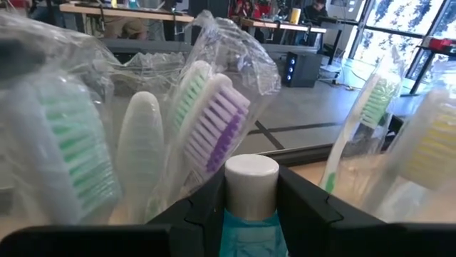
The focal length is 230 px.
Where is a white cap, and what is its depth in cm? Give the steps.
Location: (251, 168)
Opposite edges: (252, 154), (252, 220)
Span in the image = 220 − 154 = 66 px
Actual span ≈ 2.7 cm
Depth = focal length × actual span ÷ span in the image = 230 × 2.7 ÷ 66 = 9.4 cm
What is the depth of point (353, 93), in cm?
301.8
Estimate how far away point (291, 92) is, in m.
2.890
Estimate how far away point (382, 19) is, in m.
4.160
